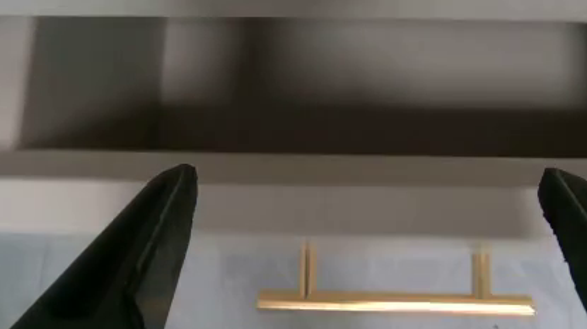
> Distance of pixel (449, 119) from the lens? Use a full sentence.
From where the picture was taken, pixel (449, 119) is about 33.0cm away.
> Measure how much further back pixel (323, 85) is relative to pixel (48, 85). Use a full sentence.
The extra depth of pixel (323, 85) over pixel (48, 85) is 9.3cm.
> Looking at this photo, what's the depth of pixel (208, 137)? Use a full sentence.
Pixel (208, 137) lies at roughly 35.6cm from the camera.
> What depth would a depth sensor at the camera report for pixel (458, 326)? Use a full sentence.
Pixel (458, 326) is at a depth of 66.4cm.
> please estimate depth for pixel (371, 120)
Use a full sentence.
Pixel (371, 120) is at a depth of 33.8cm.
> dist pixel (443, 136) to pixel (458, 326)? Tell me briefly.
Straight-line distance, pixel (443, 136) to pixel (458, 326): 45.0cm.
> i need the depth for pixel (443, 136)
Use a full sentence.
The picture puts pixel (443, 136) at a depth of 32.9cm.
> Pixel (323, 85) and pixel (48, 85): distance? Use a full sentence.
A string stretched from pixel (323, 85) to pixel (48, 85) would measure 17.7cm.
